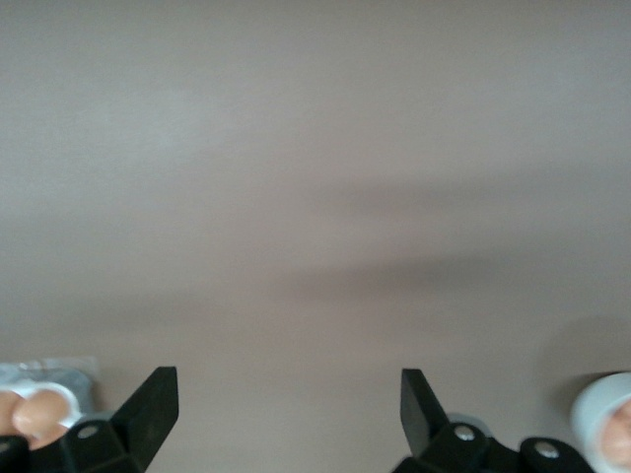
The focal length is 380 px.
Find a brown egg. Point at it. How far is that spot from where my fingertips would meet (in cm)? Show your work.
Where the fingertips would meet: pixel (292, 376), depth: about 16.4 cm
Brown egg: pixel (37, 413), depth: about 36.7 cm
Forward = object depth - fingertip depth = 36.7 - 16.4 = 20.3 cm
Right of the fingertips: about -26.1 cm
Down from the fingertips: about 11.1 cm
Total distance = sqrt(forward^2 + right^2 + down^2) = sqrt(20.3^2 + (-26.1)^2 + 11.1^2) = 34.9 cm
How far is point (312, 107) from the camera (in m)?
0.35
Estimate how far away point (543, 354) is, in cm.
41.0
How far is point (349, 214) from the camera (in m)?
0.37
